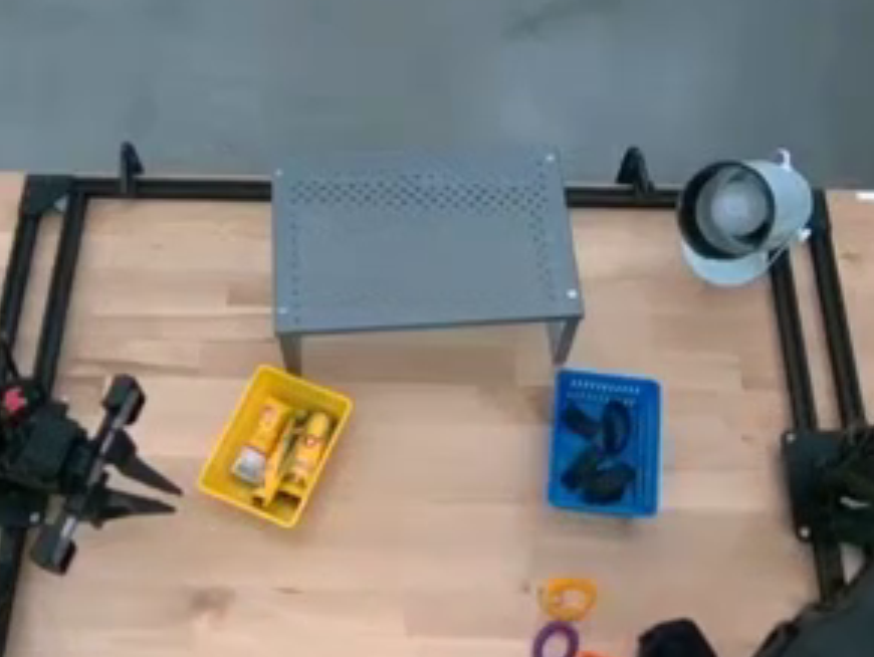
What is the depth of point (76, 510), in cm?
82.7
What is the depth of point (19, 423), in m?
0.864
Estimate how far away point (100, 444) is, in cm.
87.5
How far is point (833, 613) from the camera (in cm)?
65.7
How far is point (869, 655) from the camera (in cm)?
64.8
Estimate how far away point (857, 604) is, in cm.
65.5
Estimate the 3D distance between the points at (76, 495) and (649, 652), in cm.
50.5
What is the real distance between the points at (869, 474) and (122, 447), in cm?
68.8
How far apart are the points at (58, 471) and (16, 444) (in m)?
0.048
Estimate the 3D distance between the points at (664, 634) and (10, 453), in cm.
58.9
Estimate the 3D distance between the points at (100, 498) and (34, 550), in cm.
6.8
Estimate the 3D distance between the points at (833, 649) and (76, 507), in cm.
60.9
